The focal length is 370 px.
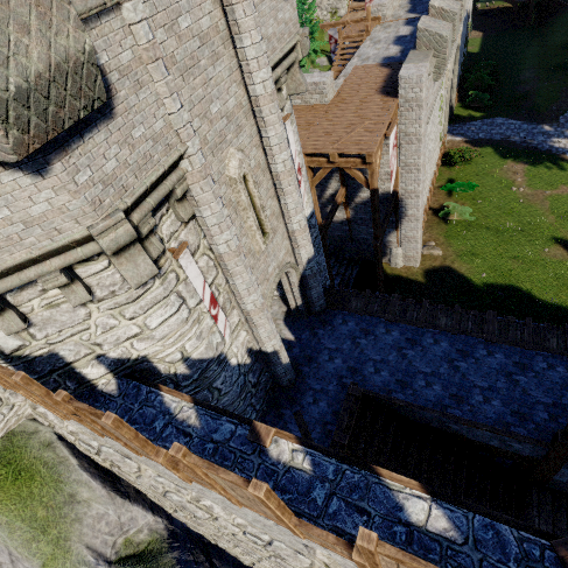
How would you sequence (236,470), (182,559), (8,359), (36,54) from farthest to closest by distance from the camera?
(182,559), (8,359), (236,470), (36,54)

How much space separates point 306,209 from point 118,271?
743 centimetres

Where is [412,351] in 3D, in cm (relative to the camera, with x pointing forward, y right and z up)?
(1199, 403, -208)

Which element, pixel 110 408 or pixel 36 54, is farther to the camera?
pixel 110 408

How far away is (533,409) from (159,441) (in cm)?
945

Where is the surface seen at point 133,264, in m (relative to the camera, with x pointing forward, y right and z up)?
(5.75, -2.34, 0.33)

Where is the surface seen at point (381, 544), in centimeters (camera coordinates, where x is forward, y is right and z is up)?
(335, 83, -220)

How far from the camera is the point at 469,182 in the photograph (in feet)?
80.1

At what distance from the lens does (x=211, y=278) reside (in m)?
8.12

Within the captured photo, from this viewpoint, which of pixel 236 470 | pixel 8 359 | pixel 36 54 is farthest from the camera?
pixel 8 359

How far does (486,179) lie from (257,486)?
90.7ft

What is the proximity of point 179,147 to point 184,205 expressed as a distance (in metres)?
1.18

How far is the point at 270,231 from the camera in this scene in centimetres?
975

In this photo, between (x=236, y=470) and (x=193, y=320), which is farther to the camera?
(x=193, y=320)

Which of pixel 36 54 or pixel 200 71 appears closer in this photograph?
pixel 36 54

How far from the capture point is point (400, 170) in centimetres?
1728

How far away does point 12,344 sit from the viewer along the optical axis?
621 centimetres

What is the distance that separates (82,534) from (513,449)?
10.8 m

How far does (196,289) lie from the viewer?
7.28 meters

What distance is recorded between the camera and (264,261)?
33.0ft

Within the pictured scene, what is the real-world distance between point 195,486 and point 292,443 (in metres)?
2.62

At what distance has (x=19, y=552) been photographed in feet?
26.3

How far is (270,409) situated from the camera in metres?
11.8
